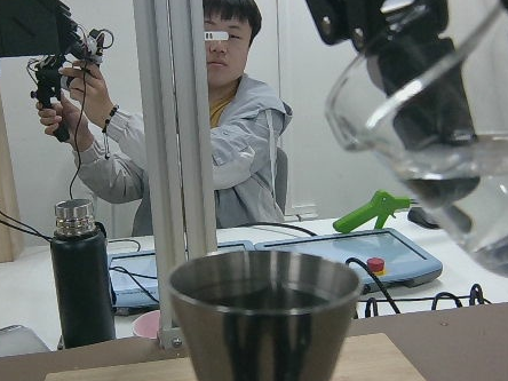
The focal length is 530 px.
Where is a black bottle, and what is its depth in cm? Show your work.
Location: (79, 243)
Opposite edges: (54, 275), (107, 269)
Size in pixels = √((107 − 54)² + (275 − 269)²) = 53 px
Physical size ≈ 6.6 cm
Distance = focal length × physical size ÷ size in pixels = 530 × 6.6 ÷ 53 = 66.0 cm
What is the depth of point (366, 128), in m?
0.17
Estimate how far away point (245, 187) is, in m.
1.30
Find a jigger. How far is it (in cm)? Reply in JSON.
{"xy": [264, 315], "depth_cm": 13.0}
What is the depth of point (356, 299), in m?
0.14
